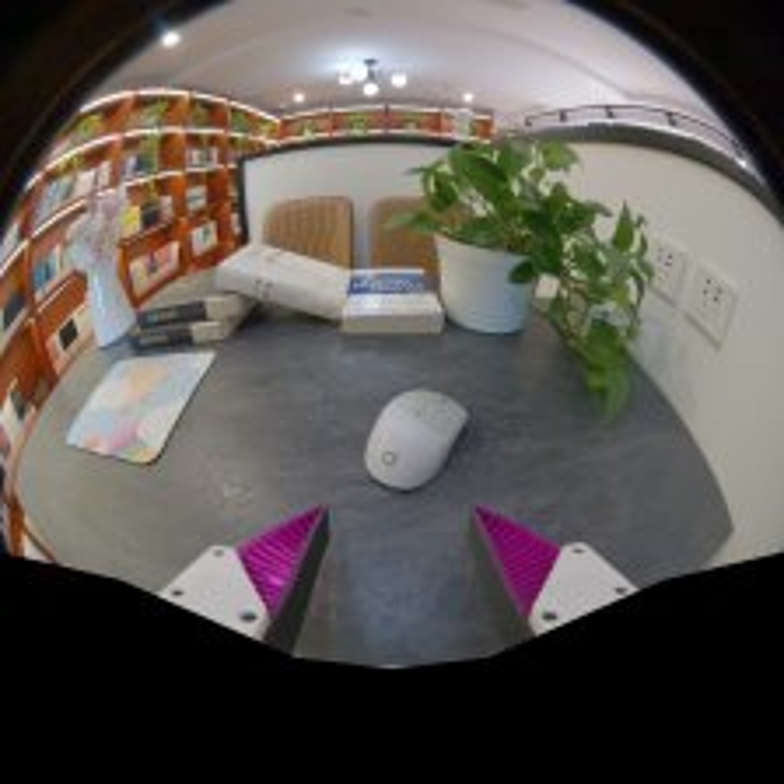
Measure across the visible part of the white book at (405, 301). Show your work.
True size ≈ 13.6 cm
Edge pixels: (348, 301), (439, 301)
Size in pixels = 439 - 348 = 91 px
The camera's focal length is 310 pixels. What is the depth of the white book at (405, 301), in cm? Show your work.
Depth = focal length · true size / size in pixels = 310 · 13.6 / 91 = 46.3 cm
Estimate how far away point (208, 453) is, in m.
0.252
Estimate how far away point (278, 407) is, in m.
0.304
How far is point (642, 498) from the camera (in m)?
0.205
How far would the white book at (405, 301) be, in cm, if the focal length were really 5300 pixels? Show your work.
Depth = focal length · true size / size in pixels = 5300 · 13.6 / 91 = 792.1 cm
